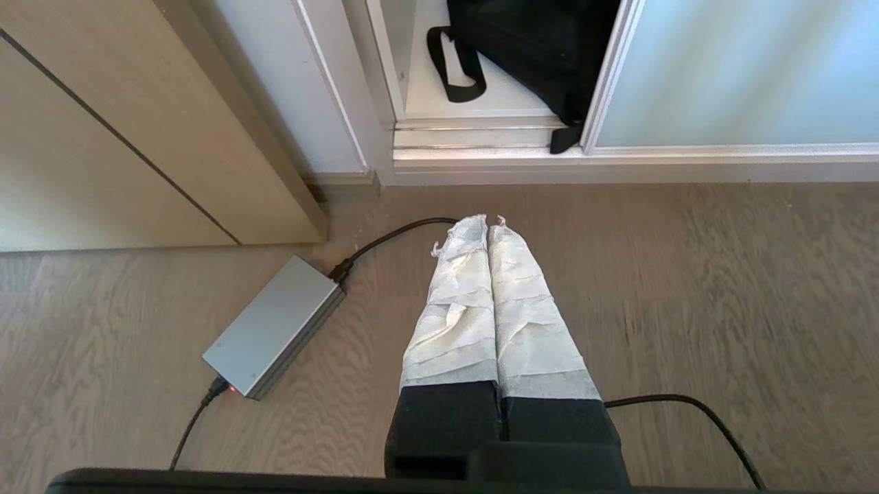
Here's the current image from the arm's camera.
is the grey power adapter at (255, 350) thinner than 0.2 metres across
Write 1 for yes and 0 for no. 1
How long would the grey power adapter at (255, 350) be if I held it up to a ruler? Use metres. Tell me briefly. Probably 0.218 metres.
